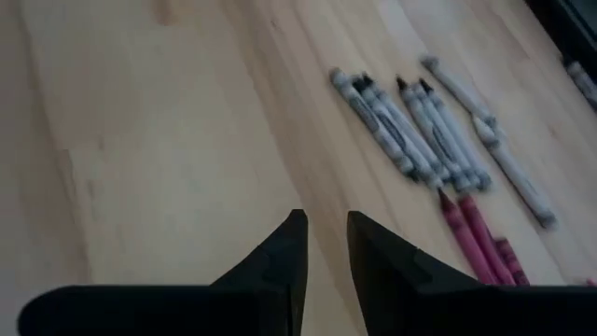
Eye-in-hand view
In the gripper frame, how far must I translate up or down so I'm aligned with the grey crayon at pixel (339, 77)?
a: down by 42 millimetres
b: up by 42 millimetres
b
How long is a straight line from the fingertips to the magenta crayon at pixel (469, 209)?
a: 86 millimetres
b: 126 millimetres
b
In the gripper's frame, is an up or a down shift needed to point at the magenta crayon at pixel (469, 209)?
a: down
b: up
a
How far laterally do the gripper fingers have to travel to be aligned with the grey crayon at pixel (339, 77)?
right by 14 millimetres
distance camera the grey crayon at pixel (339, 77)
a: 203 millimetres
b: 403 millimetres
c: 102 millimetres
a
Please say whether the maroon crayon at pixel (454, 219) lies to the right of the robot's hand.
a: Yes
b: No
a
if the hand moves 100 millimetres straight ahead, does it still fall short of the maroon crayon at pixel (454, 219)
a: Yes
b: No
b
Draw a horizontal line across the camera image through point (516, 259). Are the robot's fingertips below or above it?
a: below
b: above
b
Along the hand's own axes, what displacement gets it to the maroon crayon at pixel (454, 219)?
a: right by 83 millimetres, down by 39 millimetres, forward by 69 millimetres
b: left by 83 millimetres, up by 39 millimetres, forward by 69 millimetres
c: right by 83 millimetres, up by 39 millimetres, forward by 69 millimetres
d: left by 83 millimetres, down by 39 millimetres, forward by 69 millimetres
a
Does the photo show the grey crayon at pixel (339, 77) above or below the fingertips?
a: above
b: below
a
